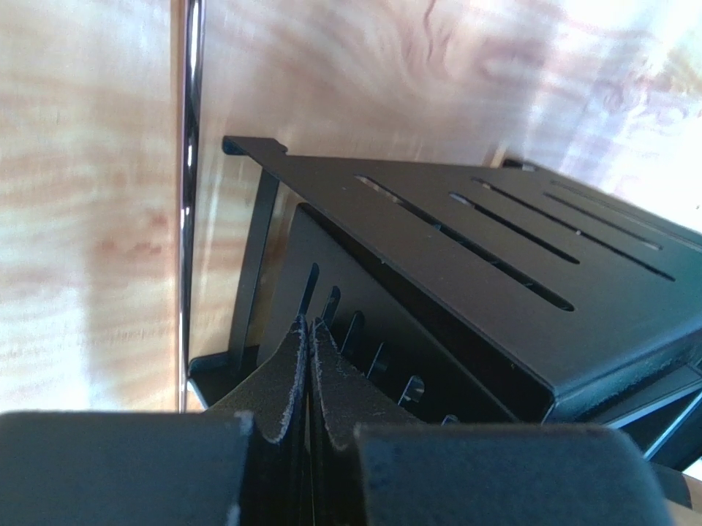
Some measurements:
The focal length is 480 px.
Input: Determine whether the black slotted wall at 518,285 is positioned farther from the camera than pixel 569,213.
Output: no
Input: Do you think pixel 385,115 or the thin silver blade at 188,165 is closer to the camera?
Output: the thin silver blade at 188,165
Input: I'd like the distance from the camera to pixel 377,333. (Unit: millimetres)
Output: roughly 149 mm
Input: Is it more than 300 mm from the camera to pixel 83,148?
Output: no
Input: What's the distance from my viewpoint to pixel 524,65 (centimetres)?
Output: roughly 23.9 cm
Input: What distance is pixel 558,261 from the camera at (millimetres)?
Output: roughly 163 mm
